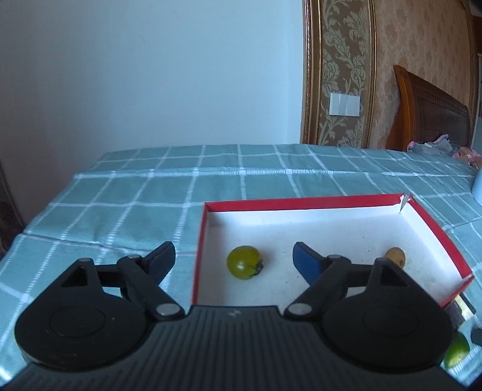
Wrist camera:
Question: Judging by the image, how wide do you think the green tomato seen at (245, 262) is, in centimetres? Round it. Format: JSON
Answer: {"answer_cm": 3}

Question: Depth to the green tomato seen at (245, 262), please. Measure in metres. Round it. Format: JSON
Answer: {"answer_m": 0.20}

